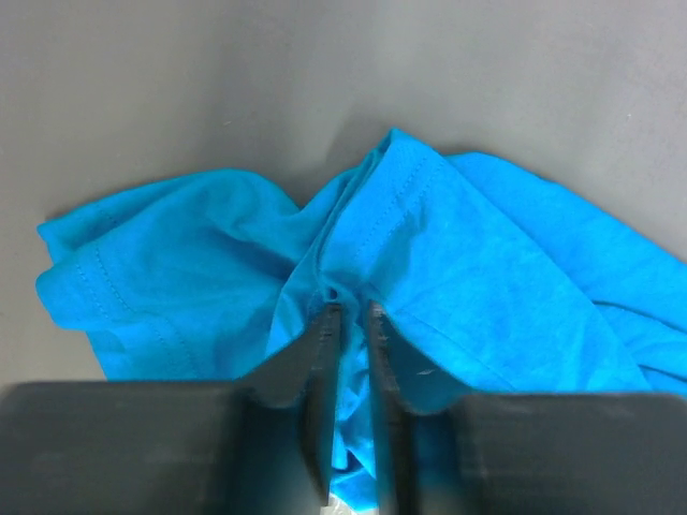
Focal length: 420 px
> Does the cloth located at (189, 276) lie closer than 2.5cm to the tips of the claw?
nope
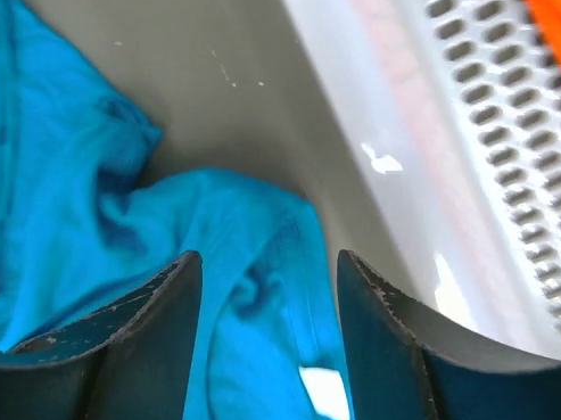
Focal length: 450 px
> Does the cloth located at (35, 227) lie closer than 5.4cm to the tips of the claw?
nope
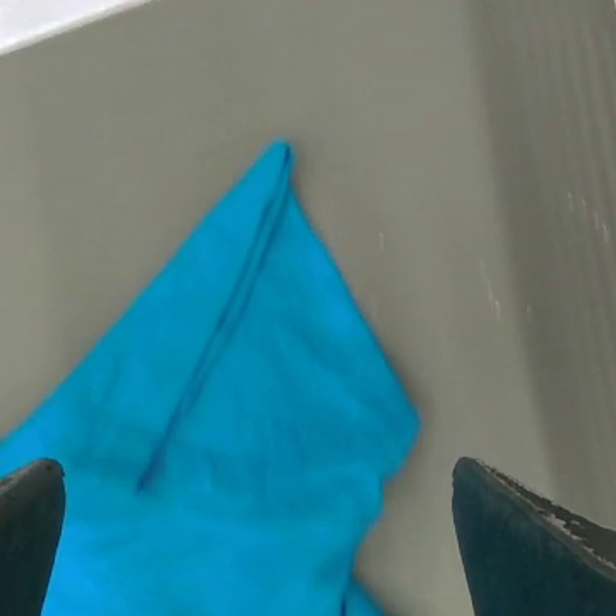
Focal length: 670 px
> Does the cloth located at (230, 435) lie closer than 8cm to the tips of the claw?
nope
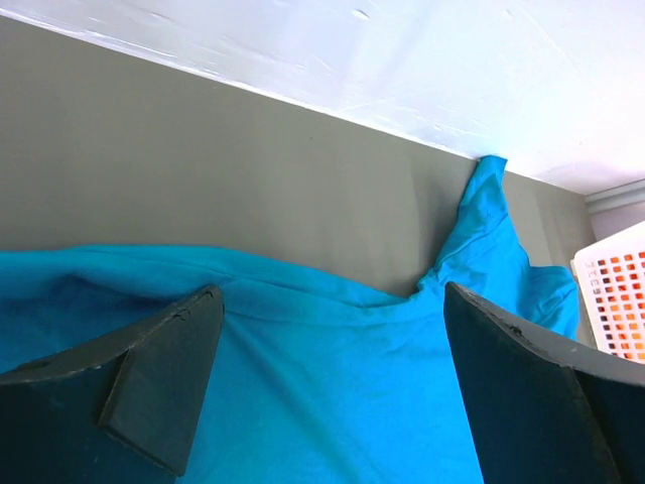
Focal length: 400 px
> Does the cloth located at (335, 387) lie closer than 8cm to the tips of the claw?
yep
